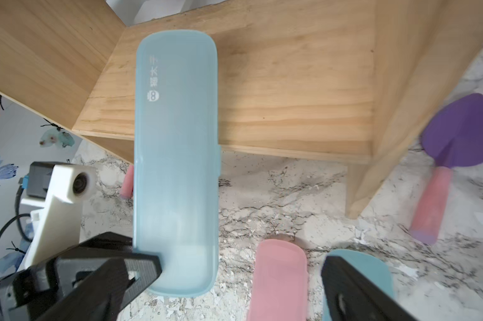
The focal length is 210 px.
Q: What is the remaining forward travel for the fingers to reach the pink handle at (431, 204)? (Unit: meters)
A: 0.147 m.
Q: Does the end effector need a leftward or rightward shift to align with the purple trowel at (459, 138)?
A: Right.
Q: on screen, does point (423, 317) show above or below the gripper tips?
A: Below.
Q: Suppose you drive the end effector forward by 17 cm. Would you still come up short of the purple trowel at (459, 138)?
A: Yes.
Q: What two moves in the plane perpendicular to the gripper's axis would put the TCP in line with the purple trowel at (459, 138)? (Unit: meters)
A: Right by 0.337 m; down by 0.030 m.
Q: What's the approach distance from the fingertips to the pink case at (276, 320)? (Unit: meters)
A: 0.106 m.
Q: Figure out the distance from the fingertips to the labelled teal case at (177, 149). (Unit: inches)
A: 4.3 in.
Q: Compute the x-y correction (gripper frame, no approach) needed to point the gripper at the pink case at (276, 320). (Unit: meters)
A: Right by 0.081 m; down by 0.246 m.
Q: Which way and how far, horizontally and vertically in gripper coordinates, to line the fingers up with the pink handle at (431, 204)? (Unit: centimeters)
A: Right by 26.4 cm; down by 8.4 cm.
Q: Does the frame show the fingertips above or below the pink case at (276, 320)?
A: Above.
